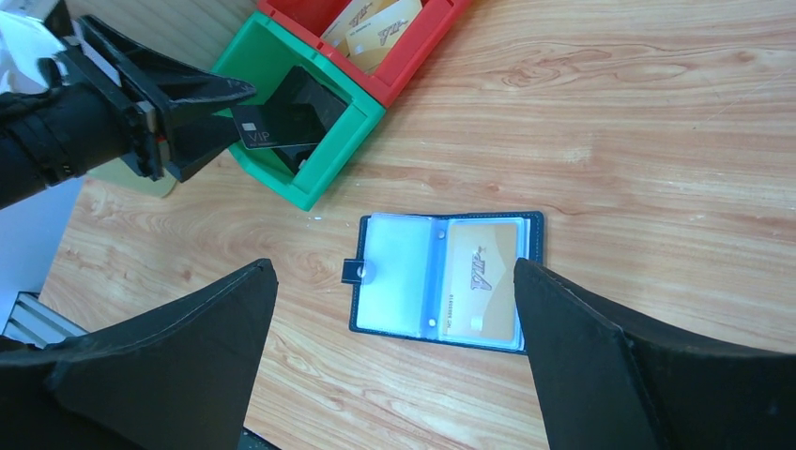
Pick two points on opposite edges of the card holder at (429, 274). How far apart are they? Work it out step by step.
Real span ≈ 10.0 cm
Edge pixels: (433, 341), (448, 216)
Apparent span = √((448 − 433)² + (341 − 216)²) = 126 px
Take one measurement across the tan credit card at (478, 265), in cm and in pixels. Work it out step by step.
Real span ≈ 8.6 cm
Edge pixels: (477, 338), (480, 223)
Apparent span = √((480 − 477)² + (338 − 223)²) = 115 px
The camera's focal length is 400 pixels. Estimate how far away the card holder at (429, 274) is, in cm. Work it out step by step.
Depth = focal length × real span ÷ apparent span = 400 × 10.0 ÷ 126 = 31.7 cm
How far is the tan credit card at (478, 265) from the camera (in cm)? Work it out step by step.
Depth = focal length × real span ÷ apparent span = 400 × 8.6 ÷ 115 = 29.9 cm
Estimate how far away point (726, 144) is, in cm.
25.7
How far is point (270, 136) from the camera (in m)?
0.385
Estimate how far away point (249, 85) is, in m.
0.333
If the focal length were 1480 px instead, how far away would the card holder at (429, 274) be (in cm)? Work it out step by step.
Depth = focal length × real span ÷ apparent span = 1480 × 10.0 ÷ 126 = 117.5 cm
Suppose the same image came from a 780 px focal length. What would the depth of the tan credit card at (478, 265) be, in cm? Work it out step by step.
Depth = focal length × real span ÷ apparent span = 780 × 8.6 ÷ 115 = 58.3 cm
